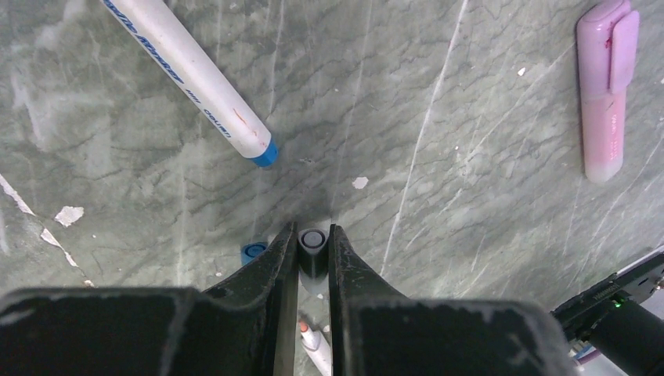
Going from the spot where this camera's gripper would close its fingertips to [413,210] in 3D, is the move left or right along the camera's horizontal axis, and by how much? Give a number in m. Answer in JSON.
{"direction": "right", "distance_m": 0.050}

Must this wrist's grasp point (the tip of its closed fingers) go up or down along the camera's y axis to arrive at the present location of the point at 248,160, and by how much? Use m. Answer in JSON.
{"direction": "up", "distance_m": 0.029}

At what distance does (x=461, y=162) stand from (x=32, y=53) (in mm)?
175

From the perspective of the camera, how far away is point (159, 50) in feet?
0.31

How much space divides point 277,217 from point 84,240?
71 mm

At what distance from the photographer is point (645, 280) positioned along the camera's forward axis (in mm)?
367

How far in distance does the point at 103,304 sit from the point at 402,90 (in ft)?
0.44

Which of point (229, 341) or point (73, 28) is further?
point (73, 28)

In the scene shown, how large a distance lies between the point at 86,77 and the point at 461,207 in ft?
0.60

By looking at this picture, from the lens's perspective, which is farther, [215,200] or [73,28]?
[215,200]

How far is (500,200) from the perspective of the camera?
20.8cm

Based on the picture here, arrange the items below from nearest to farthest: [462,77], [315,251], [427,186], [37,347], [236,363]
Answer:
[37,347] < [236,363] < [315,251] < [462,77] < [427,186]

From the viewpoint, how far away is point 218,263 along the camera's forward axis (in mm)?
147

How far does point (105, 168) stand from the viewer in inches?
4.40

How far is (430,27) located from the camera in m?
0.14

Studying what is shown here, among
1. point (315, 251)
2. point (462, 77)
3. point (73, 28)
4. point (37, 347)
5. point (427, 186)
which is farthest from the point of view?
point (427, 186)

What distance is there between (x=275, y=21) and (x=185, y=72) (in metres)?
0.04

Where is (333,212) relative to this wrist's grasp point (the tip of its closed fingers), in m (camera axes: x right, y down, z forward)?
(0.007, -0.007, 0.010)

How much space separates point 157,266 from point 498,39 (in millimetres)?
177

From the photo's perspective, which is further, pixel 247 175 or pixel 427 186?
pixel 427 186

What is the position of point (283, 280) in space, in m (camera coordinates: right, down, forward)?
(-0.012, 0.023, 0.086)

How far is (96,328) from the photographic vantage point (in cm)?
3.2

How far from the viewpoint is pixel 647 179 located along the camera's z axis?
0.28 m

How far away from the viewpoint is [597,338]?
1.128 ft

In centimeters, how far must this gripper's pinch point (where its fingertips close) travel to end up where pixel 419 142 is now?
6.3

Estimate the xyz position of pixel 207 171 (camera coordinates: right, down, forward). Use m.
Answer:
(-0.046, -0.007, 0.126)

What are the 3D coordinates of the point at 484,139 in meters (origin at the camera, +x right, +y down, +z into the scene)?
(0.080, -0.027, 0.177)
